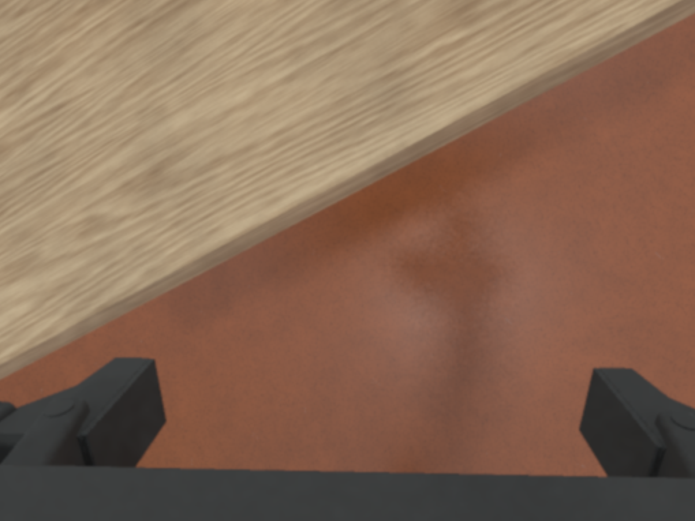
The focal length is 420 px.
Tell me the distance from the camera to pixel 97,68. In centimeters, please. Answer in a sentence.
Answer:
I'd estimate 21.0 centimeters.
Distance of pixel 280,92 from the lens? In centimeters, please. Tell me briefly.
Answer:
Approximately 18.6 centimeters.
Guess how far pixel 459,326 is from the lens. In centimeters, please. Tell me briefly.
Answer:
Roughly 80.0 centimeters from the viewpoint.
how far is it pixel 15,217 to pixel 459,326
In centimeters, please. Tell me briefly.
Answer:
Somewhere around 71.2 centimeters.
